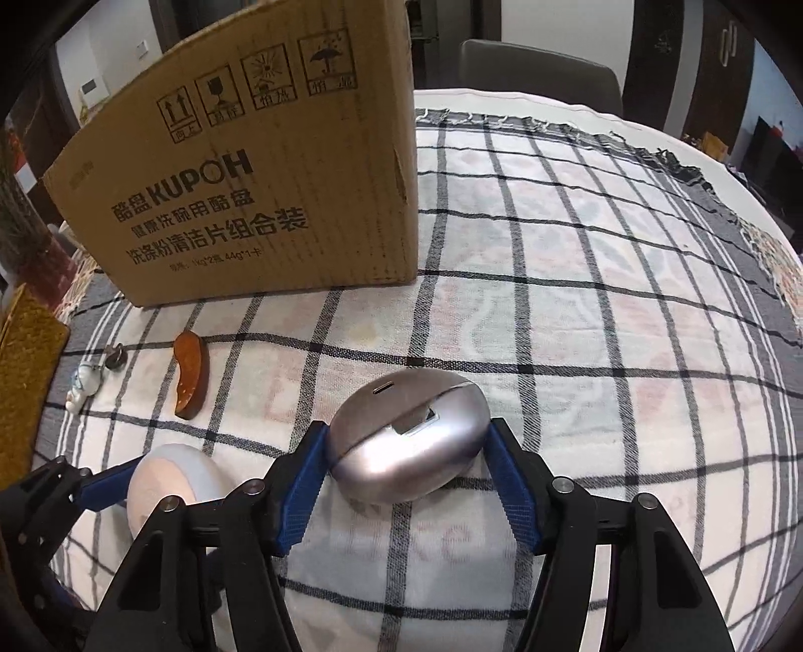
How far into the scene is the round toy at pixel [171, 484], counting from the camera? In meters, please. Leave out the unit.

0.090

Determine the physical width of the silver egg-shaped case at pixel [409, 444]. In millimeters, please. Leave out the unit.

61

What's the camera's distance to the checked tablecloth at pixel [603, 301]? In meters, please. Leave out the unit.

0.155

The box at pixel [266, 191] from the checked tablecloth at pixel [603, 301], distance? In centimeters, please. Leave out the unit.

18.5

